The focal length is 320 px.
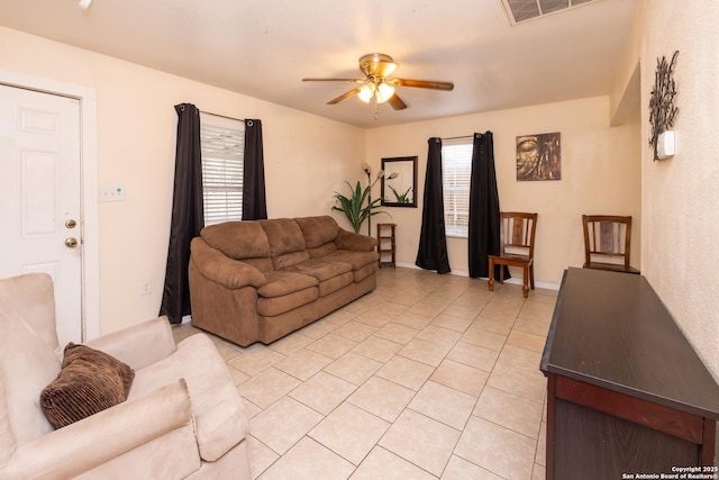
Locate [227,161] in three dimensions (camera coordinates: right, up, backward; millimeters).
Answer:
(-1495, 890, -3672)

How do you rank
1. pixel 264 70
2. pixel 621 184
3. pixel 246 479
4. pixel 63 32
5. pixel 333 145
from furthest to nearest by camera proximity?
1. pixel 333 145
2. pixel 621 184
3. pixel 264 70
4. pixel 63 32
5. pixel 246 479

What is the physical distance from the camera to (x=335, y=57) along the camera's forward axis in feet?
8.99

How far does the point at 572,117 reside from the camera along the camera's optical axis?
404cm

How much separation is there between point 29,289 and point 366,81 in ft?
8.39

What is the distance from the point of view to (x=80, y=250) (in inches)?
104

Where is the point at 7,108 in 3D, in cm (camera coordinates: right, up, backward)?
(-246, 92, -227)

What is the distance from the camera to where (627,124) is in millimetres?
3746

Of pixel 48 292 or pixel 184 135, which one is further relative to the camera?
pixel 184 135

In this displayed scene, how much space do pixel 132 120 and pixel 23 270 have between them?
144 centimetres

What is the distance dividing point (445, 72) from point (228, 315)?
2.97 m

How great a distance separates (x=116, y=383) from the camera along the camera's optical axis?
4.03ft

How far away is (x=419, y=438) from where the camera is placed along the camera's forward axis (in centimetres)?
168

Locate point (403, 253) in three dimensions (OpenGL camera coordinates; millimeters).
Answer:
(772, -235, -5645)

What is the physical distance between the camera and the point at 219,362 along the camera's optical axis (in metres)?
1.59

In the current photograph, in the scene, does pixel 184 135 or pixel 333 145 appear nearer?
pixel 184 135

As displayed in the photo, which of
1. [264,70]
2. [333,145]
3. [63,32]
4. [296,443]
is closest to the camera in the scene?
[296,443]

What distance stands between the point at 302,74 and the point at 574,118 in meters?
3.34

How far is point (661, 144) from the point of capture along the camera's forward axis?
54.2 inches

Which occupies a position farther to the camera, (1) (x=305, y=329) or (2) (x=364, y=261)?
(2) (x=364, y=261)

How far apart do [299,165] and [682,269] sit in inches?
161

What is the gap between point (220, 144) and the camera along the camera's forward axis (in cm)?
358

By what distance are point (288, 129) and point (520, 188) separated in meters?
3.27
